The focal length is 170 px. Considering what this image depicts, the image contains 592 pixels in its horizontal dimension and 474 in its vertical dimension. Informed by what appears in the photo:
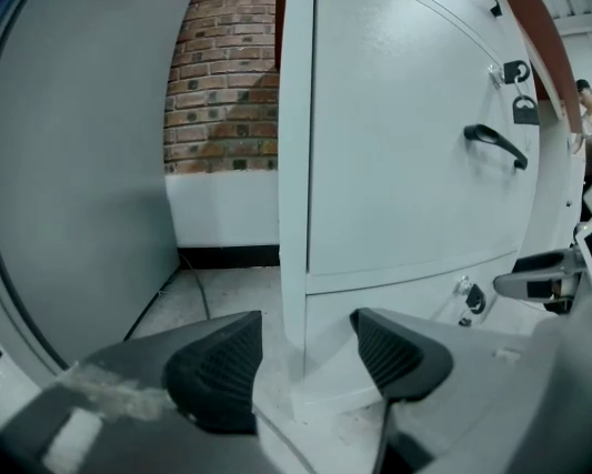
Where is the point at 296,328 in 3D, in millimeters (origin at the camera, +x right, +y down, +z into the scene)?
(0, 53, 92)

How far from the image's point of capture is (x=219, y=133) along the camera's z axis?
481 millimetres

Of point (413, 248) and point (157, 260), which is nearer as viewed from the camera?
point (413, 248)

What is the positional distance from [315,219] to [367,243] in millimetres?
30

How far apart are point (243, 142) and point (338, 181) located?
561mm

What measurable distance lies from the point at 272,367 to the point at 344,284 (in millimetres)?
282

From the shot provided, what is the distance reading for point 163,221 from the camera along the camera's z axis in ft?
1.55

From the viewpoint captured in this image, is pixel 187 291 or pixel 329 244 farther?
pixel 187 291

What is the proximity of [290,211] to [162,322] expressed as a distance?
0.49 m

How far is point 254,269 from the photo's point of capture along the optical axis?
23.44 inches

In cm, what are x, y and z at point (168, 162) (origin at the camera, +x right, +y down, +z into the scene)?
(-45.7, -25.7, 48.6)

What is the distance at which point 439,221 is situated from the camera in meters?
0.08

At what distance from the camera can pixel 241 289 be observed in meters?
0.49

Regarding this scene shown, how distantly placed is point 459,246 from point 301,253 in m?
0.11

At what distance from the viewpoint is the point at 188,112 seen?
1.431ft

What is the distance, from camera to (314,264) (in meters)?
0.08

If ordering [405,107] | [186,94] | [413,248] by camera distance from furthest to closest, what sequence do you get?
1. [186,94]
2. [413,248]
3. [405,107]

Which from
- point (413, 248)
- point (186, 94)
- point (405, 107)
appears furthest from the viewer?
point (186, 94)

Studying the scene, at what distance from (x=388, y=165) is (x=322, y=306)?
8.6 centimetres

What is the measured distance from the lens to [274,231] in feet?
1.88

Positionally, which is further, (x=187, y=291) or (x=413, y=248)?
(x=187, y=291)

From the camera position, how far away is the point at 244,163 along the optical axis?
530mm

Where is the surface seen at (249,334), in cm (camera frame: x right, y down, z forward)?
(-2.6, 5.4, 8.5)
